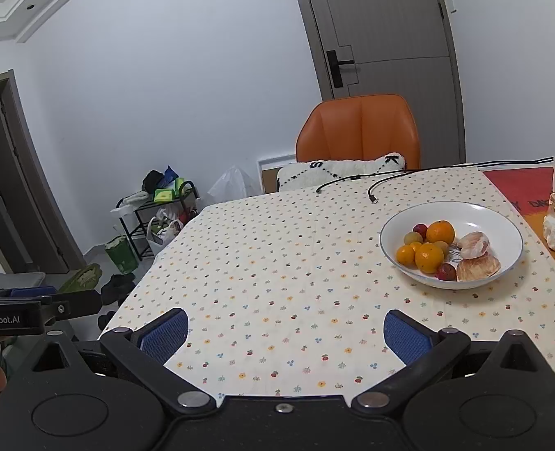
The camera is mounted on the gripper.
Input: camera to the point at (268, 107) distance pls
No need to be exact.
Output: I'd say 182 cm.
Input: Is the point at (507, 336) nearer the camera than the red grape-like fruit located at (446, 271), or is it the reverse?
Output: Looks like the point at (507, 336).
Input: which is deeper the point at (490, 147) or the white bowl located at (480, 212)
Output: The point at (490, 147) is the more distant one.
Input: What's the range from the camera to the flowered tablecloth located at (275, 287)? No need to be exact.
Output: 43 cm from the camera.
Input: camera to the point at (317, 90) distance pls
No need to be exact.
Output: Estimated at 173 cm.
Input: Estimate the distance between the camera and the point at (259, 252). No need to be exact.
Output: Estimated at 53 cm.
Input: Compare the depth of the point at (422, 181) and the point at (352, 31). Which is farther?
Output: It would be the point at (352, 31).
